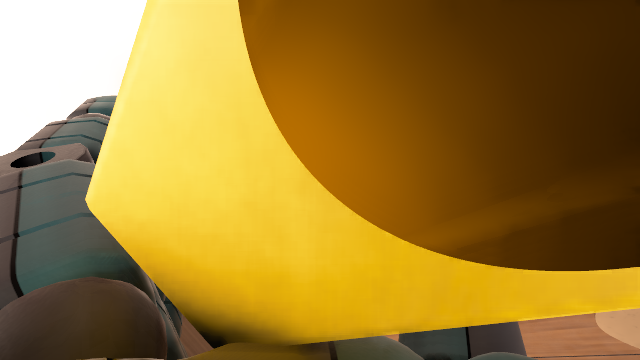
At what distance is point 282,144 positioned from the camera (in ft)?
0.066

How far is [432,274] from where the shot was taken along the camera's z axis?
19mm

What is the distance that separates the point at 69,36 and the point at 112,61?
34mm

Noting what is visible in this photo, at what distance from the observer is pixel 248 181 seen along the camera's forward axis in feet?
0.077

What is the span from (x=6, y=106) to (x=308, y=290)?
353 millimetres

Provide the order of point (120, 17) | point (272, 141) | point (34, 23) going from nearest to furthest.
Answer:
point (272, 141), point (120, 17), point (34, 23)

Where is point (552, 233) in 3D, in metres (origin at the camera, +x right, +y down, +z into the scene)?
(0.019, 0.004, 0.024)

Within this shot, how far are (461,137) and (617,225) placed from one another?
0.013m

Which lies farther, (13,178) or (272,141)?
(13,178)

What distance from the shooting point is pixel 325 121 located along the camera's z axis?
34mm

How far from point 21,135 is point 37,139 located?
0.248 m

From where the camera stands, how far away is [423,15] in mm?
25

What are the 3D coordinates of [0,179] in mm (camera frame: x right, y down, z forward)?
(-76, 0, 70)

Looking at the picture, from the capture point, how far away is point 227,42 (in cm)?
1.8

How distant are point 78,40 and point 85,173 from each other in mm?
130

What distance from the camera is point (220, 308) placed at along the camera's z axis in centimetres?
3.8

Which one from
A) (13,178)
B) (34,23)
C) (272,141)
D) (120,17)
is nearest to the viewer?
(272,141)

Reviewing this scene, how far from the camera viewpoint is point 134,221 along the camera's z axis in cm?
3.8

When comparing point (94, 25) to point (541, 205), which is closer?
point (541, 205)

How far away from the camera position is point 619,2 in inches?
0.76

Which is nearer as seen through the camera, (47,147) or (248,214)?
(248,214)

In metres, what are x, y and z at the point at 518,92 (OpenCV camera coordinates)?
(0.016, -0.007, 0.024)
